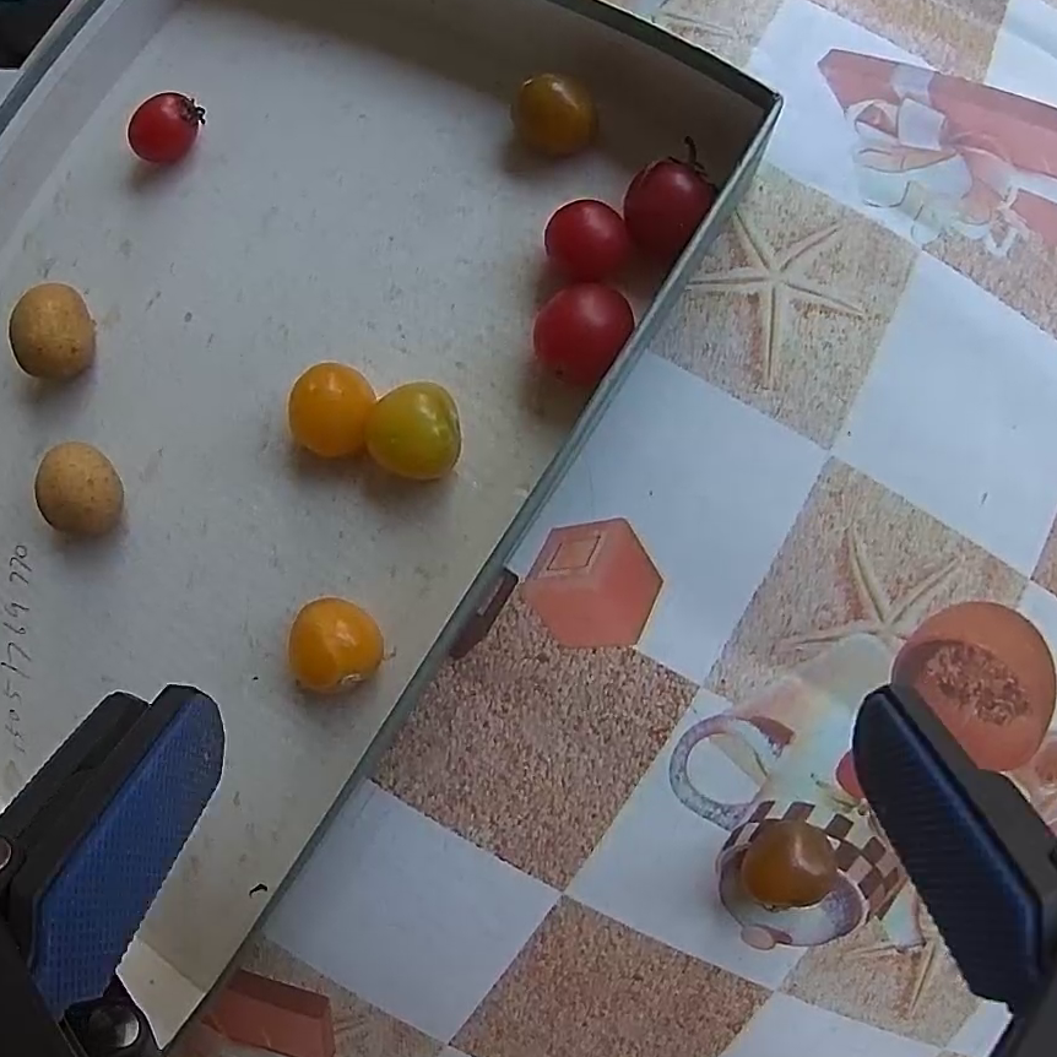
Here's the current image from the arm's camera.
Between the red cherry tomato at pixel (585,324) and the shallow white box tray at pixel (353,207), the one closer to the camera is the red cherry tomato.
